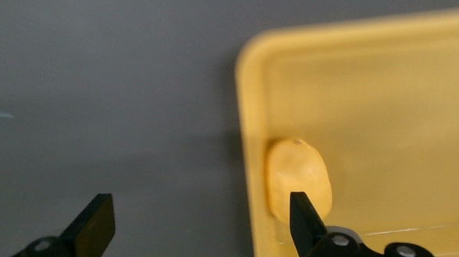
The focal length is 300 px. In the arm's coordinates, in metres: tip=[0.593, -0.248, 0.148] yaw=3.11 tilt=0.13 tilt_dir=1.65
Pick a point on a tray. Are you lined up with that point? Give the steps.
Tray: at (375, 88)
Going straight down, the gripper lands at: (209, 127)
Gap right in the image ≈ 0.168 m
Gap up in the image ≈ 0.036 m
Image right, in the arm's axes = (cos(yaw), sin(yaw)) = (cos(3.11), sin(3.11)) = (-1.000, 0.032)
Image up, in the arm's axes = (-sin(yaw), cos(yaw)) = (-0.032, -1.000)
Move = gap right · image right + gap up · image up = 0.168 · (-1.000, 0.032) + 0.036 · (-0.032, -1.000) = (-0.169, -0.031) m
Goal = tip + move = (0.593, -0.248) + (-0.169, -0.031) = (0.424, -0.279) m
Length of the move = √((-0.169)² + (-0.031)²) = 0.172 m
Lined up (within 0.02 m)? 0.172 ≥ 0.02, so no
